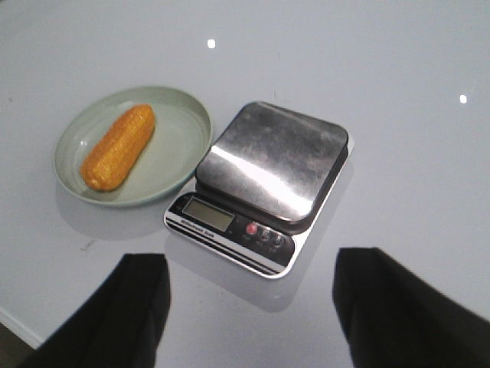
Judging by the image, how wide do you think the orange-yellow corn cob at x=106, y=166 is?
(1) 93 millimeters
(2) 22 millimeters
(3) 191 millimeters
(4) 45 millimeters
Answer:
(4)
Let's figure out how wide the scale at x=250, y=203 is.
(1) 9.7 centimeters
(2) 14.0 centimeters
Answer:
(2)
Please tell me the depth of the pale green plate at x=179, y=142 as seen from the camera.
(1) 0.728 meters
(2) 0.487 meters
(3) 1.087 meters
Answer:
(2)
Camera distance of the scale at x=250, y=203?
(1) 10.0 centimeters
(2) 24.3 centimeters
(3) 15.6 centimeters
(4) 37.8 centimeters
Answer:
(4)
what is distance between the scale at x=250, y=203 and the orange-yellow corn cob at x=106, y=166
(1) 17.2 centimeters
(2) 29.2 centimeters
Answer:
(1)
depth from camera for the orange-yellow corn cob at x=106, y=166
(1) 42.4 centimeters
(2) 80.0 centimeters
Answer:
(1)
